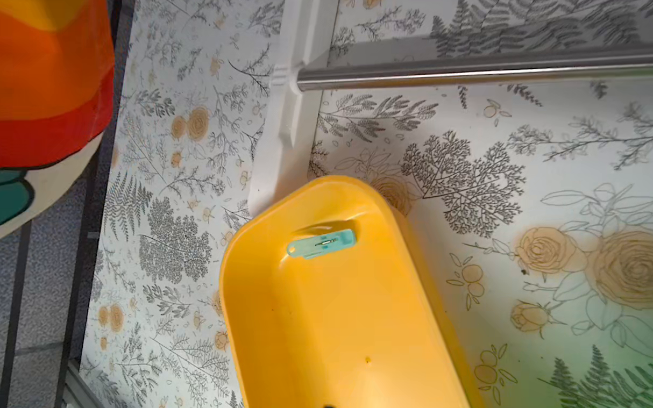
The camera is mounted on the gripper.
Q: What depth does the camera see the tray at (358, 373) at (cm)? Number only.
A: 29.8
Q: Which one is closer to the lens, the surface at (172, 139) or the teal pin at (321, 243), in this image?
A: teal pin at (321, 243)
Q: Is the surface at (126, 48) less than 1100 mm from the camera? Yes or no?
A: Yes
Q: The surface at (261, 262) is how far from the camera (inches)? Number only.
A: 12.9
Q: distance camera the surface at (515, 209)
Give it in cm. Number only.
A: 25.9
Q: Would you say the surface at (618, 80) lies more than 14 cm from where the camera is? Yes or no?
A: Yes
